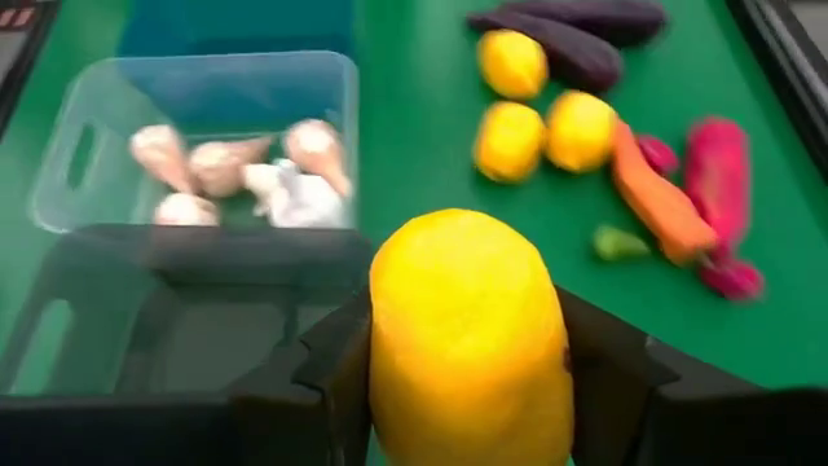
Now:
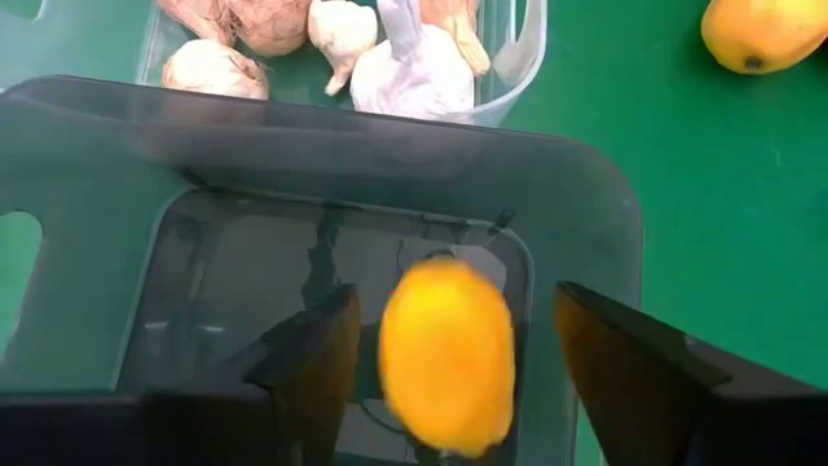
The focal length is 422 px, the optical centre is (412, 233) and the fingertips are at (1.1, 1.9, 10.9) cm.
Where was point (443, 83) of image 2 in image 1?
[317, 206]
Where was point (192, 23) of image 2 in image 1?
[175, 183]
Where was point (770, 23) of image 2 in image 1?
[495, 156]
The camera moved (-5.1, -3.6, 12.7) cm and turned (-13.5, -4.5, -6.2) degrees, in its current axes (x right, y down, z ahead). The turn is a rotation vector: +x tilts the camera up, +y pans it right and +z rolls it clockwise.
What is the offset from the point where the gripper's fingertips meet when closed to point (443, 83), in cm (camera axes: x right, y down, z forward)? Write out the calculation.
Match in image 1: (317, 206)
Lens distortion: small
With the camera's turn undone = (317, 206) rotated by (13.5, 4.5, 6.2) degrees = (357, 95)
Shift in x = 357 − 443 = -86 px
Pixels from centre = 357 − 412 = -55 px
Depth = (focal length × move right − pixels from centre × move ahead) / shift = (422 × (-5.1) − (-55) × 12.7) / (-86) = (-2152.2 − (-698.5)) / (-86) = -1453.7 / (-86) = 16.9 cm
Right of the camera = (x − centre x) × depth / focal length = (443 − 412) × 16.9 / 422 = 1.2 cm
Down from the camera = (y − centre y) × depth / focal length = (83 − 233) × 16.9 / 422 = -6.0 cm
From the fingertips = (right, down, depth) − fingertips = (1.2, -6.0, 16.9) − (1.1, 1.9, 10.9) = (0.1, -7.9, 6.0) cm
Between the fingers? no
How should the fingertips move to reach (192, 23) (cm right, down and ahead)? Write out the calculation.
Match in image 1: (175, 183)
Lens distortion: small, but the shift is too small to rely on once the turn is undone
Depth ≈ 20.7 cm
Right of the camera = (x − centre x) × depth / focal length = (192 − 412) × 20.7 / 422 = -10.8 cm
Down from the camera = (y − centre y) × depth / focal length = (23 − 233) × 20.7 / 422 = -10.3 cm
From the fingertips = (right, down, depth) − fingertips = (-10.8, -10.3, 20.7) − (1.1, 1.9, 10.9) = (-11.9, -12.2, 9.8) cm
Between the fingers? no
